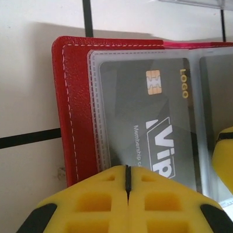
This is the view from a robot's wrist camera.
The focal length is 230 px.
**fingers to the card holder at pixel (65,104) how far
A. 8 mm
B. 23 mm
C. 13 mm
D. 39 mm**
D.

